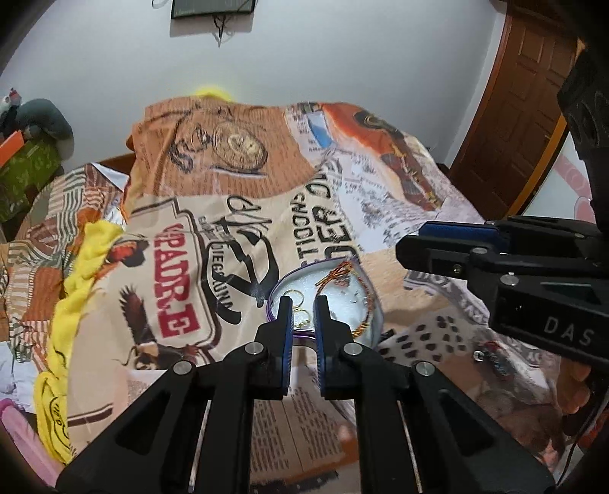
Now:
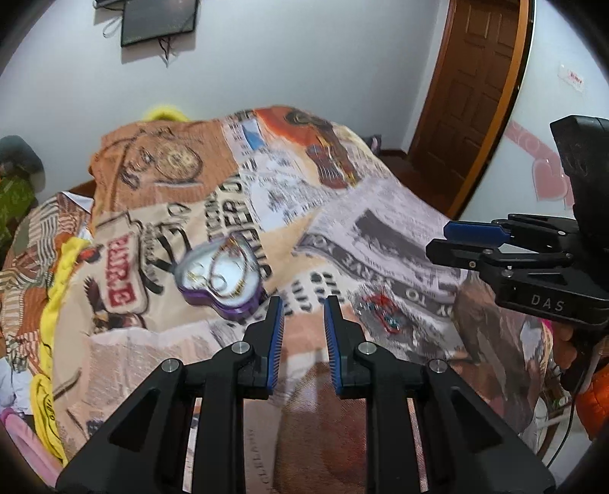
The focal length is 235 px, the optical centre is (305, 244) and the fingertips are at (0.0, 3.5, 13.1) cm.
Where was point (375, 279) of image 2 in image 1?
[483, 323]
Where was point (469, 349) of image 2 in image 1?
[552, 395]
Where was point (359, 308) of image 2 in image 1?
[478, 357]
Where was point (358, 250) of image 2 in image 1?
[467, 289]
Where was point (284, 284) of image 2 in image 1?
[403, 326]
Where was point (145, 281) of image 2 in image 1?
[213, 303]
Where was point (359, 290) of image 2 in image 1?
[474, 336]
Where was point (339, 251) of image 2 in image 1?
[455, 290]
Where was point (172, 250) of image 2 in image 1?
[253, 265]
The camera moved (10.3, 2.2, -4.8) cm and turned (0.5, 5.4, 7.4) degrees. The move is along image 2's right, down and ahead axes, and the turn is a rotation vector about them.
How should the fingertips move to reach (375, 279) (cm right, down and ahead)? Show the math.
In image 1: (483, 323)
Lens distortion: too large to triangulate
Estimated depth ≈ 24.5 cm
Right of the camera ≈ 7.6 cm
Down from the camera ≈ 3.8 cm
From the fingertips = (right, down, depth) − fingertips = (7.6, 3.8, 24.5) − (0.0, 3.5, 13.1) = (7.6, 0.3, 11.4) cm
Between the fingers? no
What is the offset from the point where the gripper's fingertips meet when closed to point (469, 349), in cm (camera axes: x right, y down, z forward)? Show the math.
In image 1: (552, 395)
Lens distortion: too large to triangulate
Estimated depth ≈ 16.0 cm
Right of the camera ≈ 15.1 cm
Down from the camera ≈ 9.7 cm
From the fingertips = (right, down, depth) − fingertips = (15.1, 9.7, 16.0) − (0.0, 3.5, 13.1) = (15.1, 6.2, 2.9) cm
Between the fingers? no
